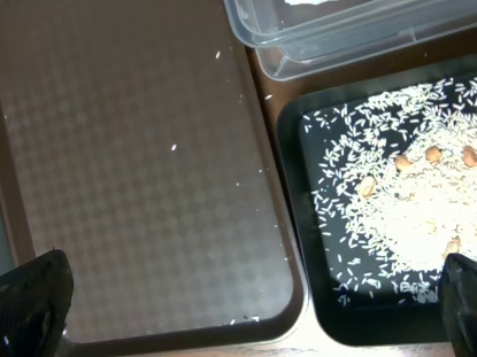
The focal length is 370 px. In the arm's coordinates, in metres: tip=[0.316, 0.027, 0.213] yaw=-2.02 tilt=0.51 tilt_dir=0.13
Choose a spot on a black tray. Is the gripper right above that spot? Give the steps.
Black tray: at (375, 321)
Where the gripper would land: (330, 189)
Error right in the picture: about 0.035 m
Error up in the picture: about -0.103 m
Picture right, in the arm's axes = (cos(yaw), sin(yaw)) = (cos(-2.02), sin(-2.02)) = (-0.434, -0.901)
Picture up, in the arm's axes = (-sin(yaw), cos(yaw)) = (0.901, -0.434)
Move = error right * picture right + error up * picture up = 0.035 * (-0.434, -0.901) + (-0.103) * (0.901, -0.434) = (-0.108, 0.013) m
Target = tip + move = (0.316, 0.027) + (-0.108, 0.013) = (0.208, 0.040) m
Distance to move = sqrt((-0.108)^2 + 0.013^2) = 0.109 m
Lined up (within 0.02 m)? 0.109 >= 0.02, so no
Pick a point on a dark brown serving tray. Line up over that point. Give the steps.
Dark brown serving tray: at (137, 183)
Where the gripper would land: (330, 189)
Error right in the picture: about -0.182 m
Error up in the picture: about -0.001 m
Picture right, in the arm's axes = (cos(yaw), sin(yaw)) = (cos(-2.02), sin(-2.02)) = (-0.434, -0.901)
Picture up, in the arm's axes = (-sin(yaw), cos(yaw)) = (0.901, -0.434)
Move = error right * picture right + error up * picture up = -0.182 * (-0.434, -0.901) + (-0.001) * (0.901, -0.434) = (0.078, 0.164) m
Target = tip + move = (0.316, 0.027) + (0.078, 0.164) = (0.394, 0.191) m
Distance to move = sqrt(0.078^2 + 0.164^2) = 0.182 m
Lined up already (within 0.02 m)? 0.182 >= 0.02, so no
